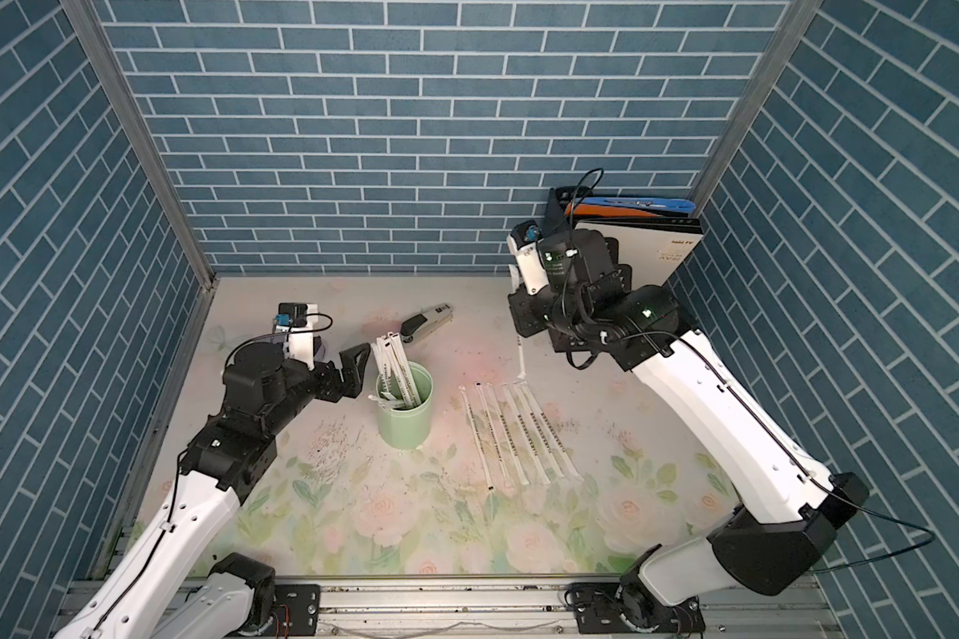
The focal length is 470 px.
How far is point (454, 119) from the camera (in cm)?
94.6
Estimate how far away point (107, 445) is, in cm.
87.3
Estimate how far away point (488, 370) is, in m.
1.054
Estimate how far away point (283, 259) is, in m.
1.239
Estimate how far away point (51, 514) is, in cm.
73.3
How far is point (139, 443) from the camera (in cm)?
98.2
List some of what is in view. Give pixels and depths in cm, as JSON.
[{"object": "green cylindrical cup", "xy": [408, 427], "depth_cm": 87.4}, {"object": "blue folder", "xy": [656, 205], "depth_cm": 96.9}]
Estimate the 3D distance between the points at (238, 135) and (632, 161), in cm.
84.2
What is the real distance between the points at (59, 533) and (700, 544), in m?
0.919
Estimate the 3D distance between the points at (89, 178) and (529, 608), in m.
1.045
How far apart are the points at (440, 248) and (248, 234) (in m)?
0.484
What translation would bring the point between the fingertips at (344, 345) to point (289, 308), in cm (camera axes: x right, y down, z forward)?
-5.4, -5.5, -12.4
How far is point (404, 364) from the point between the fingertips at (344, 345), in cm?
16.3
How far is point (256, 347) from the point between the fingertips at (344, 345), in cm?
19.4
